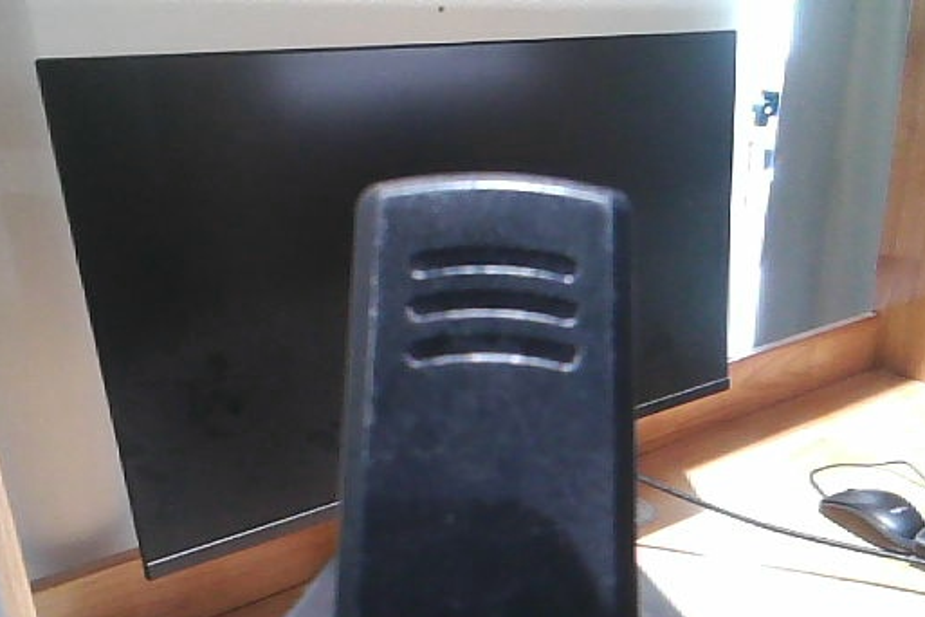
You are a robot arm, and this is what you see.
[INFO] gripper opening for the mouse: 49 millimetres
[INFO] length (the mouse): 82 millimetres
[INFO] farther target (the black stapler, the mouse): The mouse
